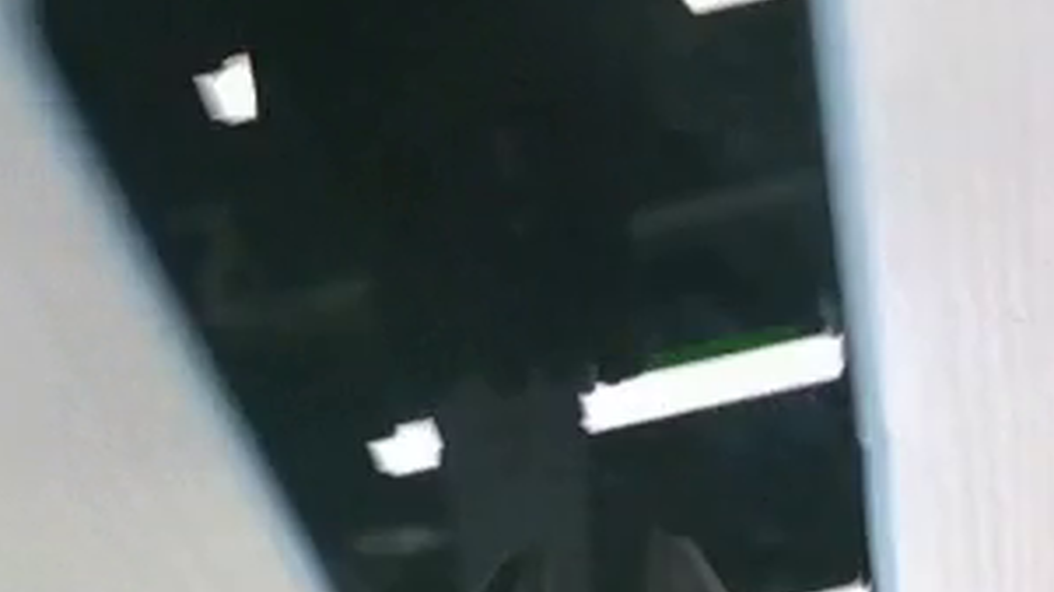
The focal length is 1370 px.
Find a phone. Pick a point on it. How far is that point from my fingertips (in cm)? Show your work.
Where the fingertips would meet: pixel (597, 562), depth ≈ 14.9 cm
Phone: pixel (439, 47), depth ≈ 13.0 cm
Forward = object depth − fingertip depth = 13.0 − 14.9 = -1.9 cm
Right of the fingertips ≈ -1.5 cm
Down from the fingertips ≈ -5.1 cm
Straight-line distance = √(forward² + right² + down²) = √((-1.9)² + (-1.5)² + (-5.1)²) = 5.6 cm
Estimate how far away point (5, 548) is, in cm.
17.8
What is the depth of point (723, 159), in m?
0.143
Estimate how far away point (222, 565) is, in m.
0.186
